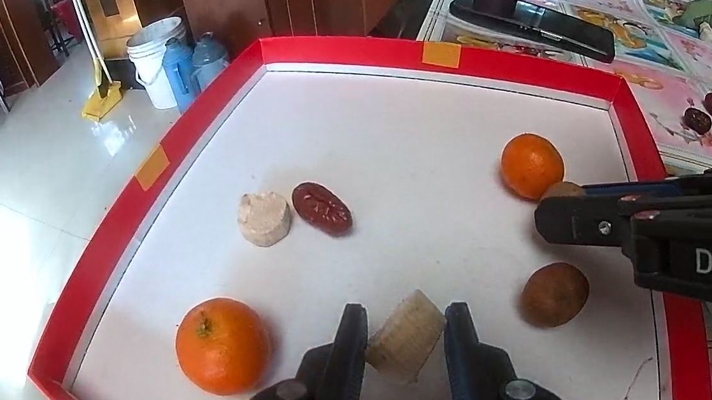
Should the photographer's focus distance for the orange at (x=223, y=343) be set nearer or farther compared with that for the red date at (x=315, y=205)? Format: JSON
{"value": "nearer"}
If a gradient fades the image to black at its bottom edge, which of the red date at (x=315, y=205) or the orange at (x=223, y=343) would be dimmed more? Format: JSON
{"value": "the orange"}
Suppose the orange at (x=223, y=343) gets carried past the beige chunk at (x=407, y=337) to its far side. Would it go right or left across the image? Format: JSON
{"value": "right"}
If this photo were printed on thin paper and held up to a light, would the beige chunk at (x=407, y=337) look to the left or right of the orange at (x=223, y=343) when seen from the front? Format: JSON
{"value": "right"}
